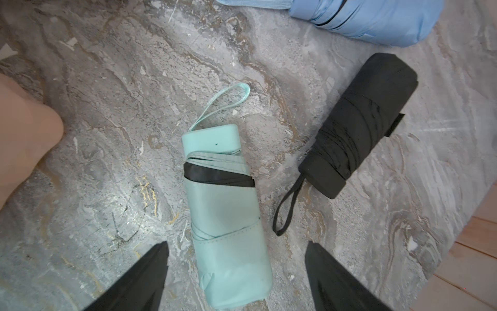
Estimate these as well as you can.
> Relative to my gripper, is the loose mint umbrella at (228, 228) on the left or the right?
left
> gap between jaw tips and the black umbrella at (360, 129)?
0.174 m
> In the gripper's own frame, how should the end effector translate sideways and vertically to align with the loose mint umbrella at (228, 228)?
left 0.010 m, down 0.039 m
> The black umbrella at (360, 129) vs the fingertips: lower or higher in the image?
higher
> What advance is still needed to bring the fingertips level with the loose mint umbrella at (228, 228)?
0.050 m
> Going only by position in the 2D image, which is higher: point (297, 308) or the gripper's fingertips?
the gripper's fingertips
